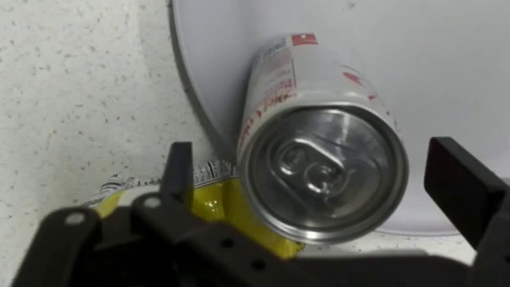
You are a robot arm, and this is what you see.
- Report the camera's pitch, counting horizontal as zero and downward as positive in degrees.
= 66
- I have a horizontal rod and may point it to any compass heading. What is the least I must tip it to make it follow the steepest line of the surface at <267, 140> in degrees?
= 7
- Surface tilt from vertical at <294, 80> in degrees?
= 3
